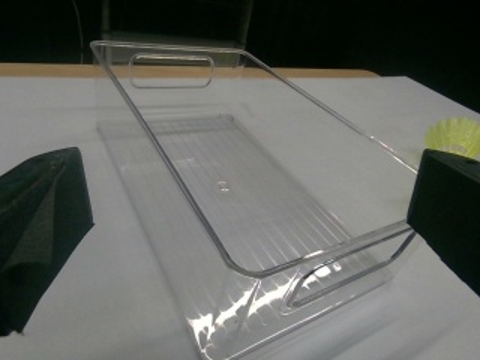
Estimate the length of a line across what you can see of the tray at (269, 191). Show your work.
Actual size ≈ 17.2 cm
Edge pixels: (137, 212), (347, 119)
Apparent size = sqrt((347 - 137)^2 + (212 - 119)^2) = 230 px
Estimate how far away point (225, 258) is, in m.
0.115
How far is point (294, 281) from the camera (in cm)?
13.7
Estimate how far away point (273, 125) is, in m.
0.326
